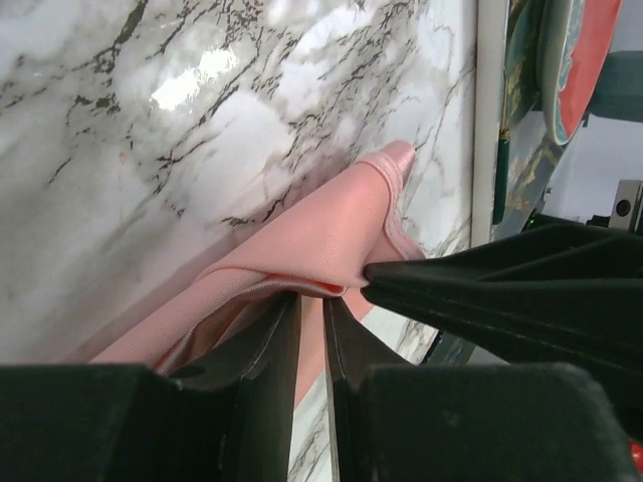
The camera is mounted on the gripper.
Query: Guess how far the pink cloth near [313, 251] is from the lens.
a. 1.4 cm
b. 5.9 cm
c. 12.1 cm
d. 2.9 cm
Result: c
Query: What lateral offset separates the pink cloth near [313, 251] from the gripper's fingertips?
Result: 0.3 cm to the right
